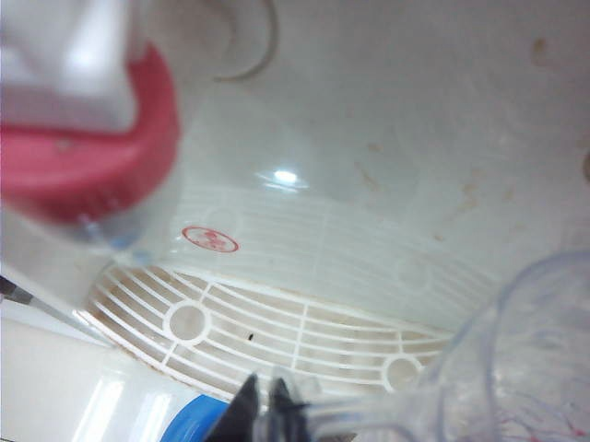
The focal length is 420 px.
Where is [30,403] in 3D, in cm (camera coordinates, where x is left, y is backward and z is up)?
(40.5, -62.3, -27.1)

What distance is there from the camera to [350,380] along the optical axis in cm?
22.5

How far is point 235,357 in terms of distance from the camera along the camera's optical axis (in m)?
0.220

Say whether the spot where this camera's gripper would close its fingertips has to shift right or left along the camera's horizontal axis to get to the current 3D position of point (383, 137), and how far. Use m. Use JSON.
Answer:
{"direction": "right", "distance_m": 0.029}

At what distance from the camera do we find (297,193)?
0.135m

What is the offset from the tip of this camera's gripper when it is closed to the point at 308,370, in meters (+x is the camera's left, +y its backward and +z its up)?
(-0.012, -0.129, -0.041)

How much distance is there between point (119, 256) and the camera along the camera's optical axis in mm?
224

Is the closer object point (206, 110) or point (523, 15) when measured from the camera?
point (523, 15)

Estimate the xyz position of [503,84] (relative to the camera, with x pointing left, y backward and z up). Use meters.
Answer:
(-0.038, -0.080, 0.026)

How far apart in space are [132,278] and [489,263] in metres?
0.178

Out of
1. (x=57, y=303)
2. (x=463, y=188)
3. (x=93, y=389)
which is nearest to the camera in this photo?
(x=463, y=188)

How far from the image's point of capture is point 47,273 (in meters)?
0.188

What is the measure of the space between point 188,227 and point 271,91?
0.335 ft

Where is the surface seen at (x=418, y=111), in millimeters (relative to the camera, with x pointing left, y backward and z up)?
(-25, -91, 24)

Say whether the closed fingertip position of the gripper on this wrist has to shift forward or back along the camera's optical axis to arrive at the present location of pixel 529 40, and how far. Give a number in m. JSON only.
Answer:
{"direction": "back", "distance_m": 0.024}

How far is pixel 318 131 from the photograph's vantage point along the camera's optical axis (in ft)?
0.341

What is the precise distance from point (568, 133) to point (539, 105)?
0.011 meters

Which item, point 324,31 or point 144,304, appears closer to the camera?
point 324,31

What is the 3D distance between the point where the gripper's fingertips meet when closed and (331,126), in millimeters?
63

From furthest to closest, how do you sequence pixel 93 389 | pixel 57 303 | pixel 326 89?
1. pixel 93 389
2. pixel 57 303
3. pixel 326 89

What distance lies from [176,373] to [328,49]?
0.605 ft

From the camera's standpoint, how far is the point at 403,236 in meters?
0.145

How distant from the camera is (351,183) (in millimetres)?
122

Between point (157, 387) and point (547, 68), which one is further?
point (157, 387)

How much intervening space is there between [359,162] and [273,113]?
2.7 centimetres

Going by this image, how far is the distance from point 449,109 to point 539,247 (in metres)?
0.069

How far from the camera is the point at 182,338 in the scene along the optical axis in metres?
0.218
